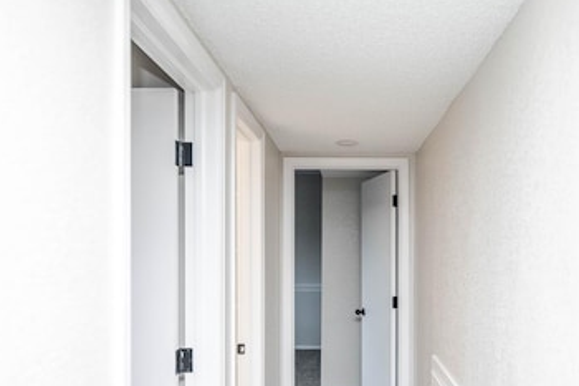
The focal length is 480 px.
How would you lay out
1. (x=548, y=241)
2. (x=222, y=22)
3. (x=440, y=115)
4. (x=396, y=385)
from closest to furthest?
(x=548, y=241) → (x=222, y=22) → (x=440, y=115) → (x=396, y=385)

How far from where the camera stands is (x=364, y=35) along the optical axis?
5.25 feet

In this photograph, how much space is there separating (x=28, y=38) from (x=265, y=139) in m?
2.16

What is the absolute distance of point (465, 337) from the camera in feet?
6.18

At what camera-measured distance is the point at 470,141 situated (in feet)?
6.38

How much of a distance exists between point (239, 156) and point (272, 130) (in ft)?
0.84

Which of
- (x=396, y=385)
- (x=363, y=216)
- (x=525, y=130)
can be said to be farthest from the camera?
(x=363, y=216)

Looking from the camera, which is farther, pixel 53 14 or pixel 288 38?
pixel 288 38

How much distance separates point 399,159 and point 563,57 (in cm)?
255

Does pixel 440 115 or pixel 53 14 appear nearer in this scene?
pixel 53 14

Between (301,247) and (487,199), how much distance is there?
560 centimetres

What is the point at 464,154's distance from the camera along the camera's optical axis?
205 centimetres

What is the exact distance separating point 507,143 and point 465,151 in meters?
0.56

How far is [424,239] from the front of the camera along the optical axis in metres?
3.08

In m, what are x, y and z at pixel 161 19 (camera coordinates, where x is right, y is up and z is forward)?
(-0.32, 0.45, 1.41)

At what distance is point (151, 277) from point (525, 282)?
1347 mm

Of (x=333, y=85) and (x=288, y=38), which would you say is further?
(x=333, y=85)

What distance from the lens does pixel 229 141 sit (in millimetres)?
2136

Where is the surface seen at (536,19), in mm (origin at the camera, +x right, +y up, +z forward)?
(656, 455, 1258)

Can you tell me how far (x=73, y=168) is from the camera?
0.95m

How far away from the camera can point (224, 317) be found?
1950mm

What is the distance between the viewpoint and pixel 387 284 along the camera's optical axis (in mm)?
3623

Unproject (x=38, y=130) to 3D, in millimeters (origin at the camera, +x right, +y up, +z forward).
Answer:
(-391, 93, 858)
